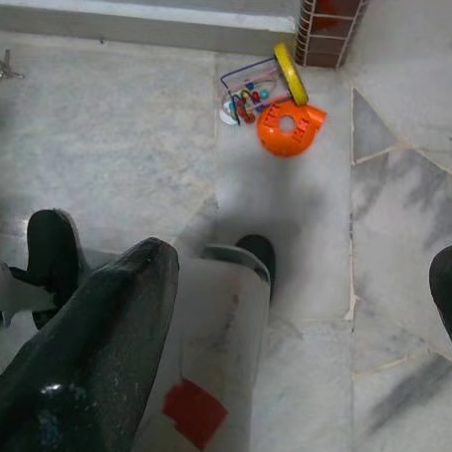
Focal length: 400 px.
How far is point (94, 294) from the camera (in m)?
0.07
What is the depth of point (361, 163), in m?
0.62
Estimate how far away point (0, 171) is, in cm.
63.7
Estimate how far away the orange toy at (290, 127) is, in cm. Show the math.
Physical size ~ 8.6 cm
Opposite edges: (262, 112), (313, 140)
Size in the image = sqrt((313 - 262)**2 + (140 - 112)**2) = 58 px
Distance = focal length * physical size / size in the image = 400 * 8.6 / 58 = 59.3 cm
